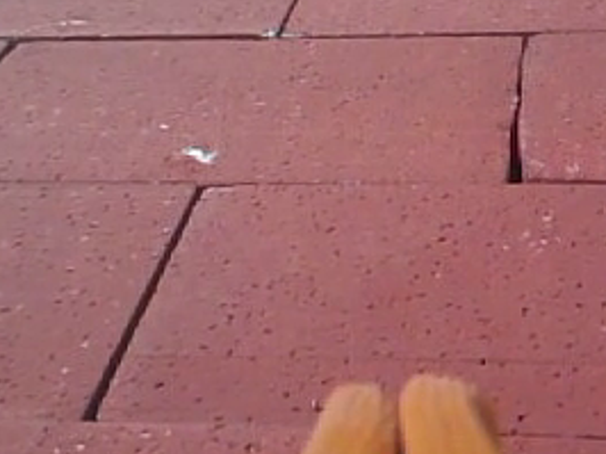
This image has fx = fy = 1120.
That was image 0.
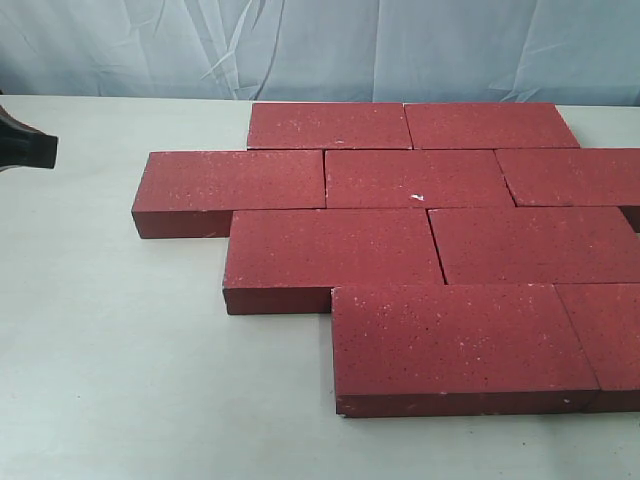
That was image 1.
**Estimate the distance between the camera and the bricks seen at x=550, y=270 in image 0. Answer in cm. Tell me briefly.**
34.6 centimetres from the camera.

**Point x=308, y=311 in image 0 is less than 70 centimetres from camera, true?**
Yes

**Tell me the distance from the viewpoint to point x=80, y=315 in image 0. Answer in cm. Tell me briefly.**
Estimated at 36.0 centimetres.

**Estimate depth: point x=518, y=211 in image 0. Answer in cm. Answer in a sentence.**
I'd estimate 37.4 centimetres.

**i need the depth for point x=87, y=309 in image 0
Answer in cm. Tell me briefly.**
Roughly 36.3 centimetres.

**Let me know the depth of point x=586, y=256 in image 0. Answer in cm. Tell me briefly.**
Depth: 34.9 centimetres.

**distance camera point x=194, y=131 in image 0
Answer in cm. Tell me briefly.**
Roughly 44.9 centimetres.

